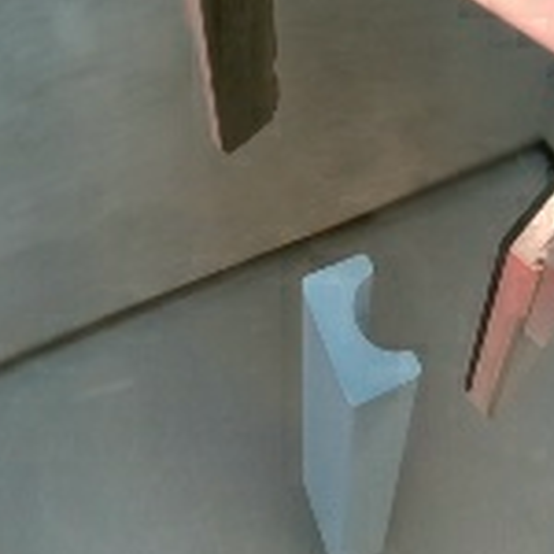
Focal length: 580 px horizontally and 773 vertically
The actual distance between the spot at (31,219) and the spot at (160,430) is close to 9.7cm.
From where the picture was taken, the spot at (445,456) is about 25.6cm away.
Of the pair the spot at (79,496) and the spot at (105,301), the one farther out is the spot at (105,301).
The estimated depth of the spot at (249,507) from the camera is 24.8cm.
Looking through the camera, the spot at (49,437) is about 27.1cm away.
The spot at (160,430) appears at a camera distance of 27.0cm.
